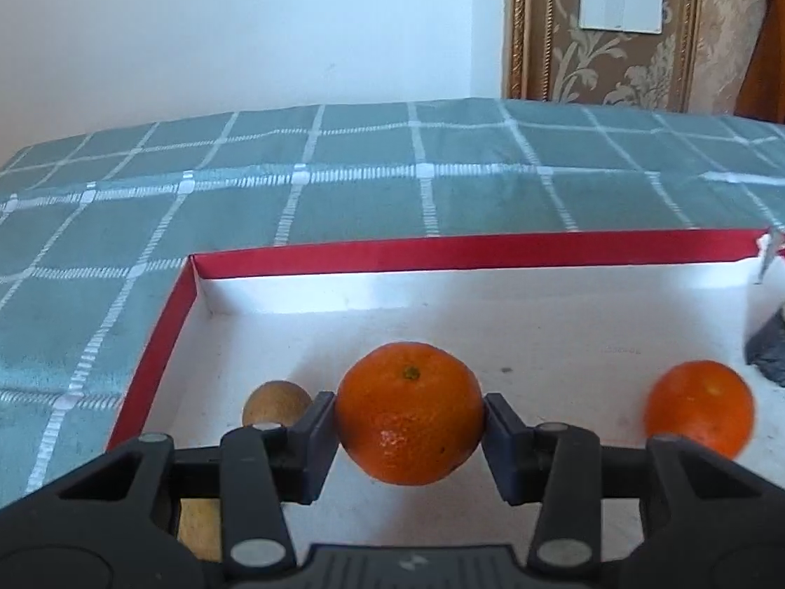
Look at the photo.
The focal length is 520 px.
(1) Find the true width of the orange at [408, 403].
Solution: 4.0 cm
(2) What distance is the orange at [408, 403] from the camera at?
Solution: 13.2 cm
